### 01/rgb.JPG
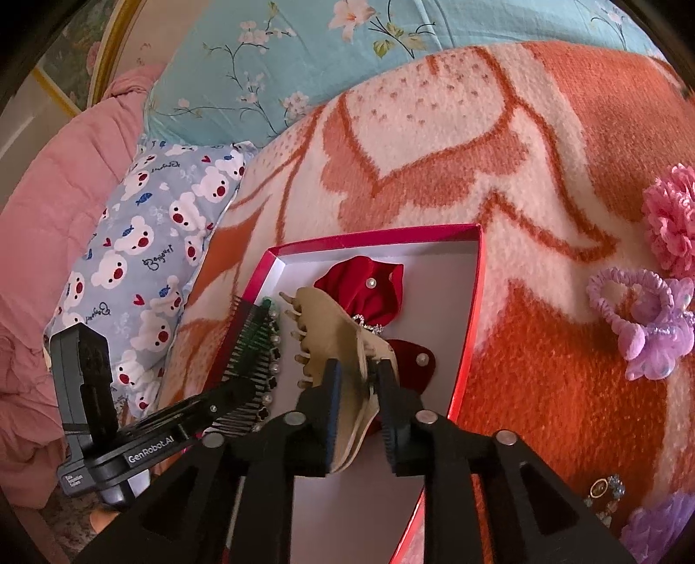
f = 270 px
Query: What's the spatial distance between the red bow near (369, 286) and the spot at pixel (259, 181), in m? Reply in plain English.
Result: Roughly 0.324 metres.
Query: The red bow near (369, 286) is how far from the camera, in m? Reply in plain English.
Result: The red bow near (369, 286) sits about 0.188 metres away.
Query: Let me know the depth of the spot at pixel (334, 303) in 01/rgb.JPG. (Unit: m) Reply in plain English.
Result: Roughly 0.155 metres from the viewpoint.
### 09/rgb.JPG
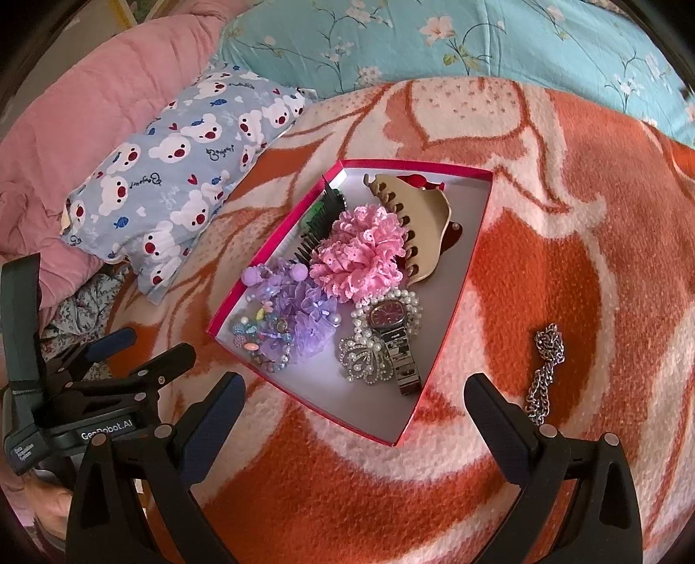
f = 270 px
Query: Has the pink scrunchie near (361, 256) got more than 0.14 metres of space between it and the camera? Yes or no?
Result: yes
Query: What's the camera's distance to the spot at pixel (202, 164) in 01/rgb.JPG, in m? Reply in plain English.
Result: Somewhere near 0.394 metres.
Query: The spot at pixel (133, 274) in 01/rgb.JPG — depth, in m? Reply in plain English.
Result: That's 0.312 metres.
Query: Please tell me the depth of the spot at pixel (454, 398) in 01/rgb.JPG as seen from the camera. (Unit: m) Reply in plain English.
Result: Maybe 0.105 metres.
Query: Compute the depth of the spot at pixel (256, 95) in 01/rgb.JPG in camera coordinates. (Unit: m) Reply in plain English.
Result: 0.325 metres.
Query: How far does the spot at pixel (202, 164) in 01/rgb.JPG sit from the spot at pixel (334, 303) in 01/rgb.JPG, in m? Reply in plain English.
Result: It's about 0.439 metres.
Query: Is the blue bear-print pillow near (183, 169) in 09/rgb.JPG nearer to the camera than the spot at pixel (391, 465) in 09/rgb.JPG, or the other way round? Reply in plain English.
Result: That's the spot at pixel (391, 465) in 09/rgb.JPG.
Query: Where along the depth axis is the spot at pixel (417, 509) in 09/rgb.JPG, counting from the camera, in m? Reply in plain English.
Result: I'd estimate 0.135 metres.
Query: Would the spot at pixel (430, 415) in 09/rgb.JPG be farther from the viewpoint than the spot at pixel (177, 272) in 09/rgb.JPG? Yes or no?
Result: no
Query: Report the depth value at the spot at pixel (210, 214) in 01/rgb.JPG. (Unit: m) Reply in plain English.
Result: About 0.421 metres from the camera.
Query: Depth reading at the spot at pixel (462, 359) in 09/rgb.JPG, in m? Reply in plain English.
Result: 0.188 metres from the camera.
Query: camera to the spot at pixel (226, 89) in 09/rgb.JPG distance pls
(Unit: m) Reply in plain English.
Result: About 0.368 metres.
